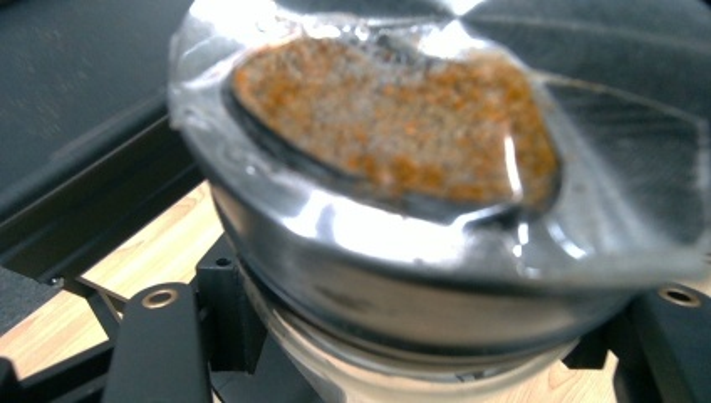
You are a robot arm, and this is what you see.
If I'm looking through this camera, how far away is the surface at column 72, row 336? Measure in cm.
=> That's 40.4 cm.
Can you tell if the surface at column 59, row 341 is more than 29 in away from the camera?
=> no
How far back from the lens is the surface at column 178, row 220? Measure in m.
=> It's about 0.474 m away.
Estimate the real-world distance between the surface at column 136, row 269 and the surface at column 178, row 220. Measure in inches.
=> About 3.0 in apart.
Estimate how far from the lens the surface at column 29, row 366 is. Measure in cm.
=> I'd estimate 39.1 cm.
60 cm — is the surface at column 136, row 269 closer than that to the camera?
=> yes
